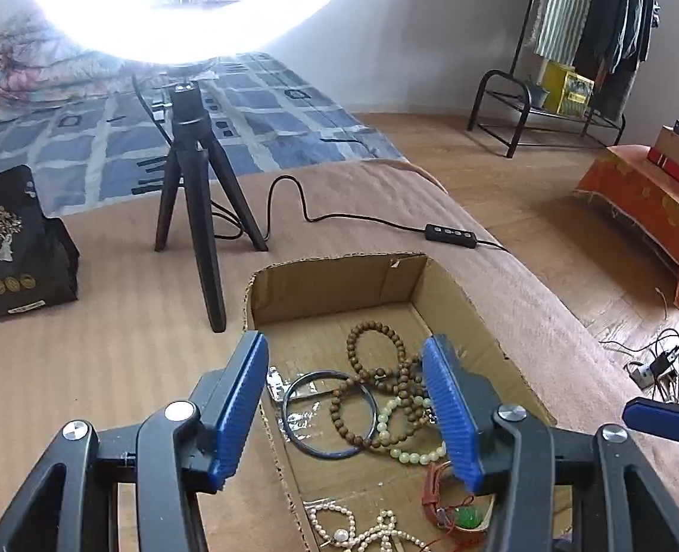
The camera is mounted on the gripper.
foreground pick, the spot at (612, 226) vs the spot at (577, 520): The spot at (577, 520).
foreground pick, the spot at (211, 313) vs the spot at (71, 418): The spot at (71, 418).
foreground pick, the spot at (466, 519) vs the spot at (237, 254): The spot at (466, 519).
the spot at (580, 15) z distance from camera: 1289 mm.
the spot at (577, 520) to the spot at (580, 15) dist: 2285 mm.
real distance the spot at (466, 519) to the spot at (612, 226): 1617 mm.
